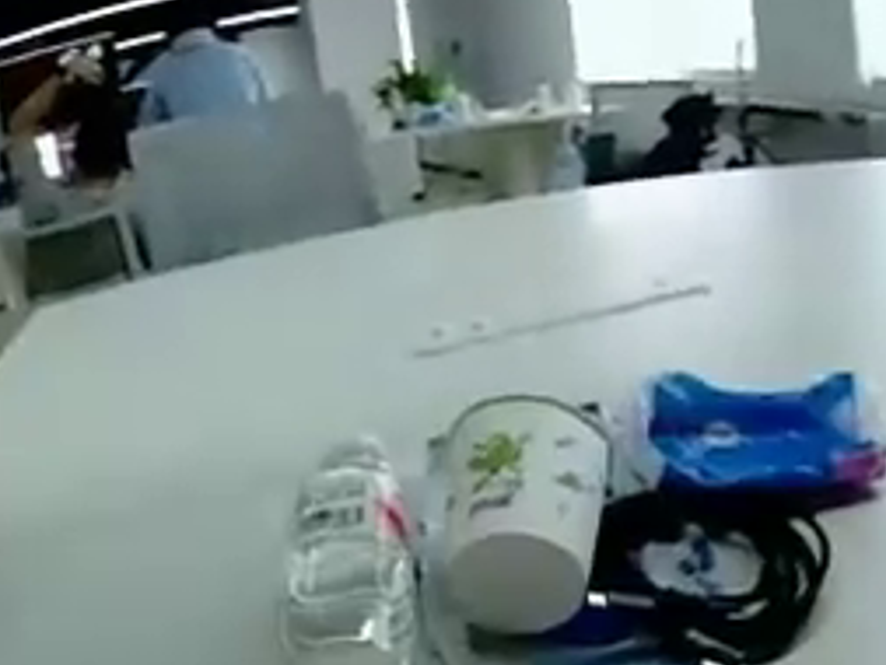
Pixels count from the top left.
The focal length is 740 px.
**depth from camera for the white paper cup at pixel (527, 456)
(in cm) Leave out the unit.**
28.4

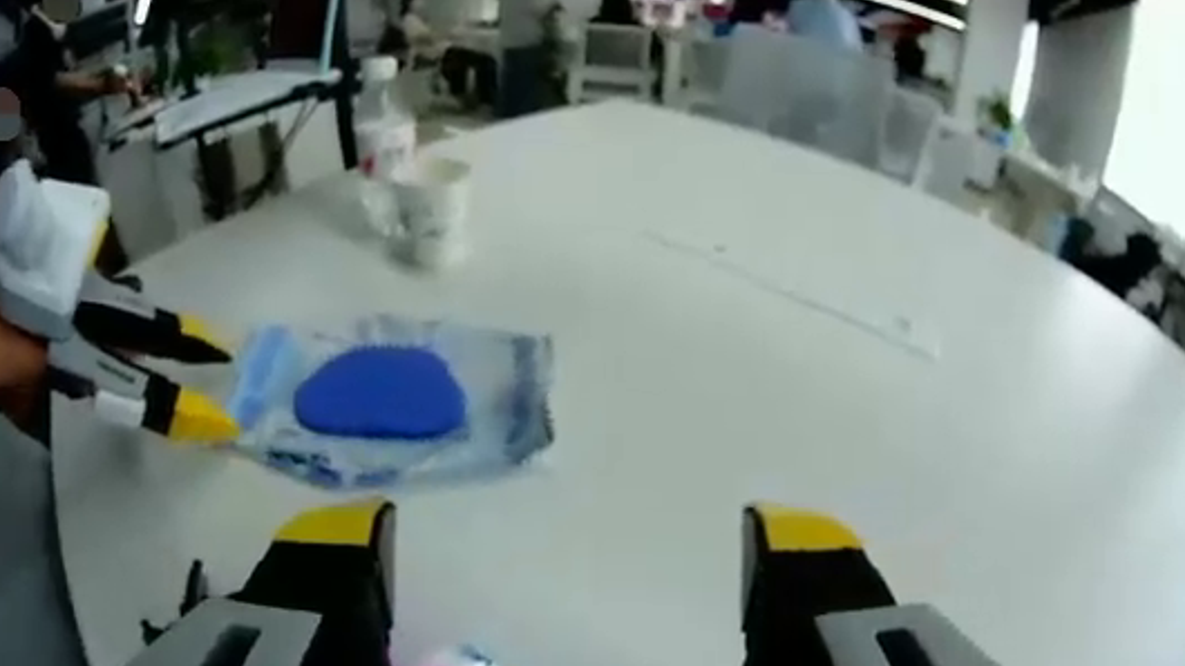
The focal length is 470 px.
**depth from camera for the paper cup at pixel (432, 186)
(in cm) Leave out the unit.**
35.8

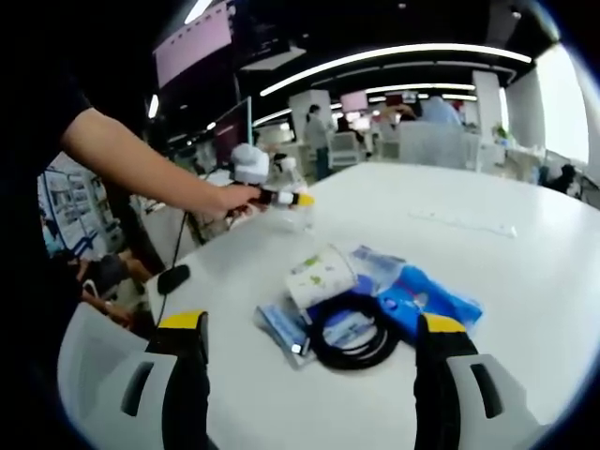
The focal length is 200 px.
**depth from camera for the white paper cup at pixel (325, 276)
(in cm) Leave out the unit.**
23.7

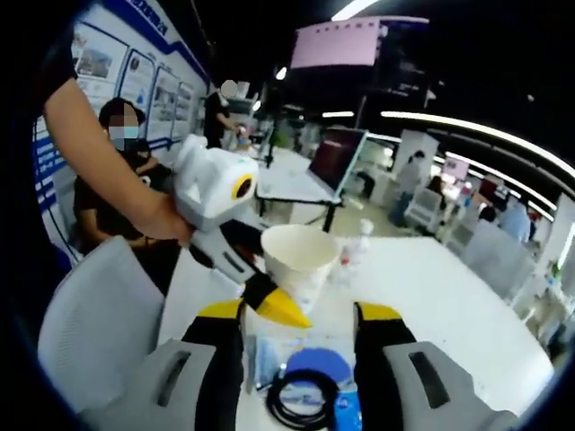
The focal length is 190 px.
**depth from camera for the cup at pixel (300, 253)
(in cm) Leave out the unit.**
16.4

